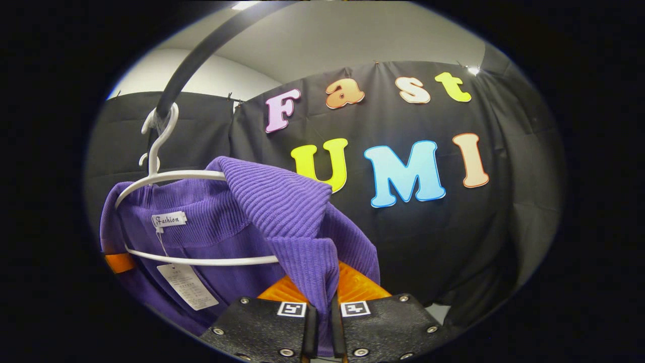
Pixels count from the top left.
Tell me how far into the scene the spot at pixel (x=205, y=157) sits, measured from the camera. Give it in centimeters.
89 cm
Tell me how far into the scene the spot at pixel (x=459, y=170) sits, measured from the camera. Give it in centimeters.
56 cm
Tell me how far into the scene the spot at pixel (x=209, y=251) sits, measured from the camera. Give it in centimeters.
12 cm
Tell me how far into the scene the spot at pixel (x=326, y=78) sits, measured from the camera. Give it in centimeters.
81 cm
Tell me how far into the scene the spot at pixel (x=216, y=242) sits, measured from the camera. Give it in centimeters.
12 cm
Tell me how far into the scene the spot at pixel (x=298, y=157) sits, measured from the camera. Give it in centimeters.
85 cm
